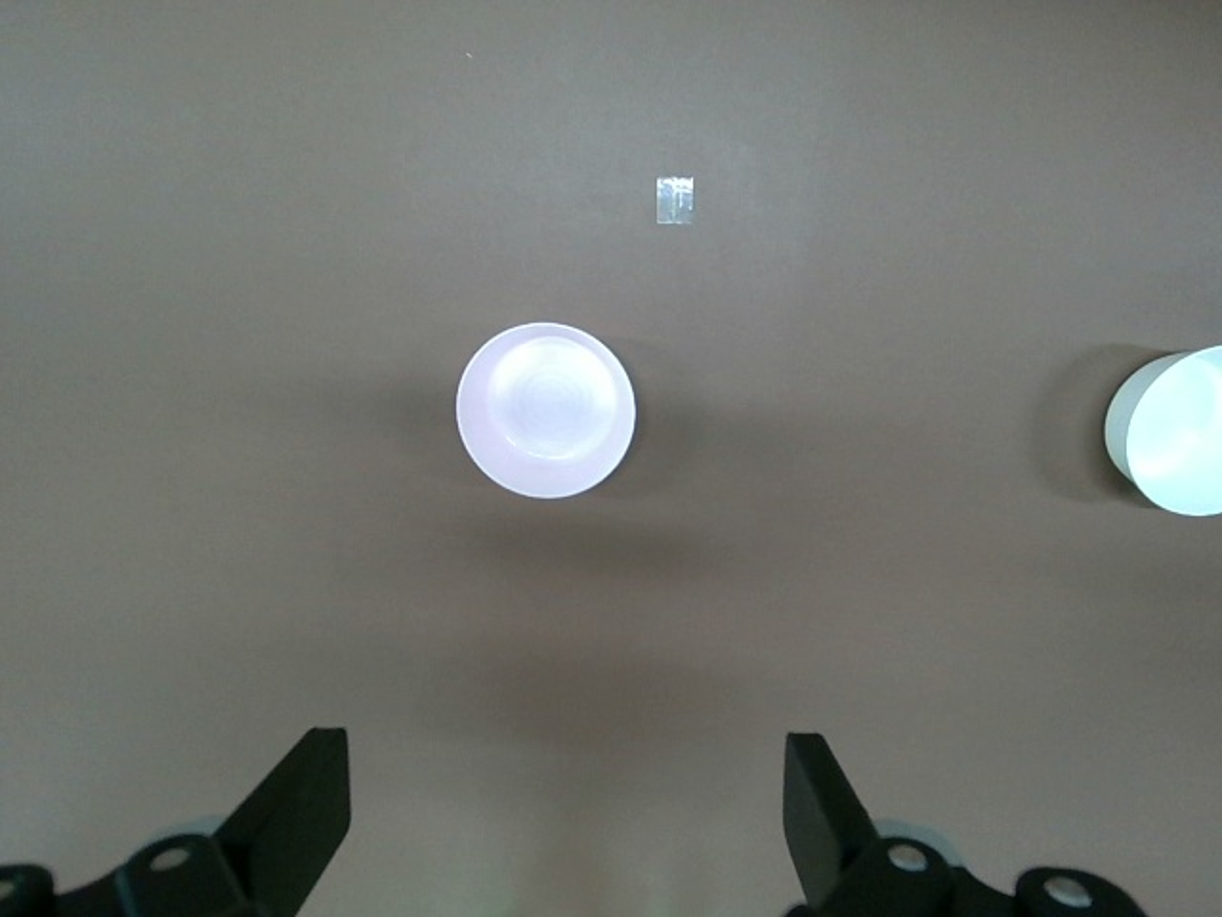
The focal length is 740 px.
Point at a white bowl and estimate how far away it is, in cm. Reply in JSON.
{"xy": [545, 392], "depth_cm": 53.3}
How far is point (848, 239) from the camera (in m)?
0.503
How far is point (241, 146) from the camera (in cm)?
48.8
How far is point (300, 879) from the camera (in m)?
0.128
